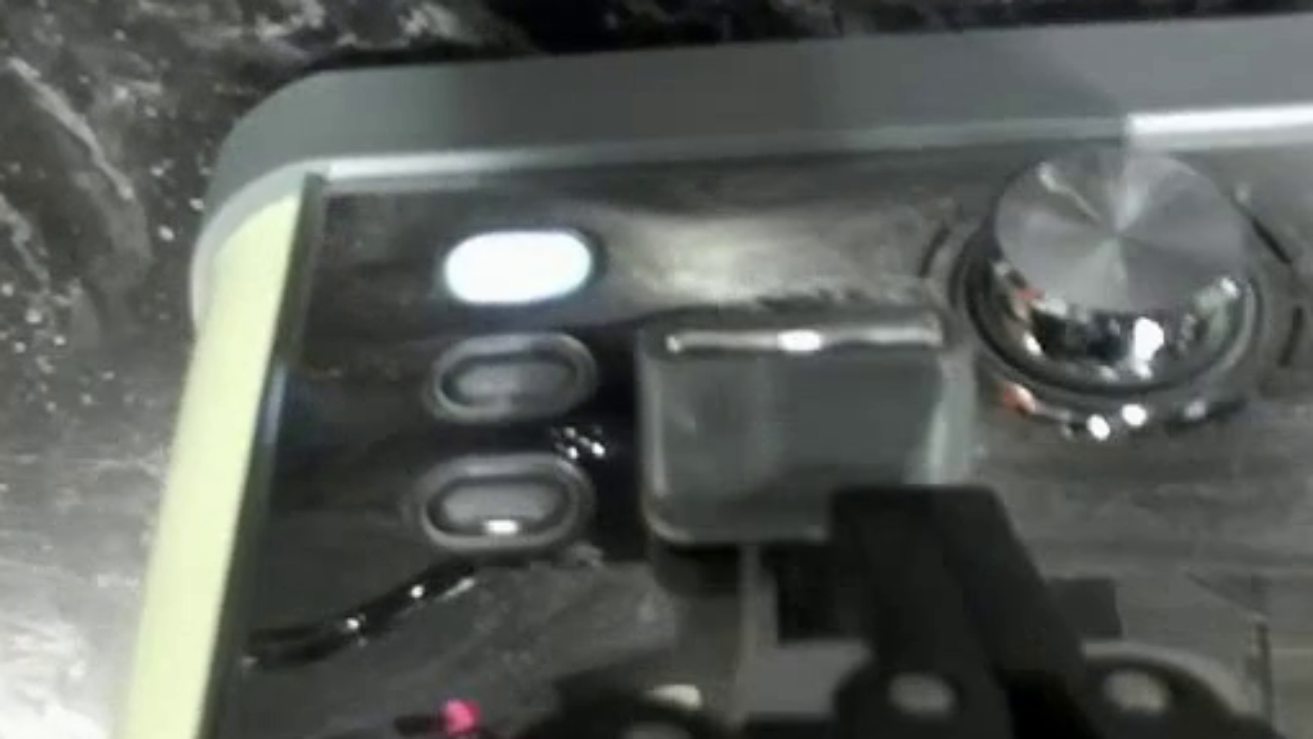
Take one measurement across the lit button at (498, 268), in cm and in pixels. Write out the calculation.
True size ≈ 1.8 cm
Edge pixels: (438, 273), (594, 261)
Apparent size = √((594 − 438)² + (273 − 261)²) = 156 px
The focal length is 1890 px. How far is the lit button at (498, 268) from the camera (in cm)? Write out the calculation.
Depth = focal length × true size ÷ apparent size = 1890 × 1.8 ÷ 156 = 21.8 cm
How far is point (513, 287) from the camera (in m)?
0.211
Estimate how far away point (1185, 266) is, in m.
0.193
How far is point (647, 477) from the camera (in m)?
0.192
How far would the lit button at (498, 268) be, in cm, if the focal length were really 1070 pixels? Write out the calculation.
Depth = focal length × true size ÷ apparent size = 1070 × 1.8 ÷ 156 = 12.3 cm
